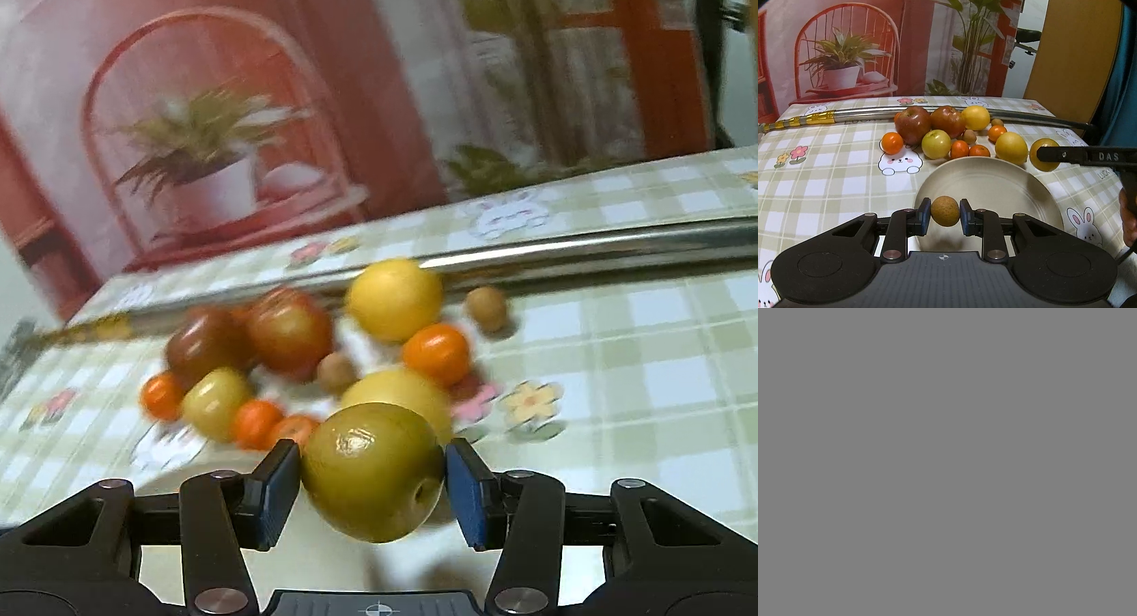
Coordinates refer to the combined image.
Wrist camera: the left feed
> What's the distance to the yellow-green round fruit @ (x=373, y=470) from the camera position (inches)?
5 in.
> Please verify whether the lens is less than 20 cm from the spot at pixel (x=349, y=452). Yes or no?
Yes.
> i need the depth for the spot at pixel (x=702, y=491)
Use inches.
7 in.
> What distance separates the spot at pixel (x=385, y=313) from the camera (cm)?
31 cm.
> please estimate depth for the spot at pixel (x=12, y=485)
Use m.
0.35 m.
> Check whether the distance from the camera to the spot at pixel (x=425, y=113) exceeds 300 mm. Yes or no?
Yes.
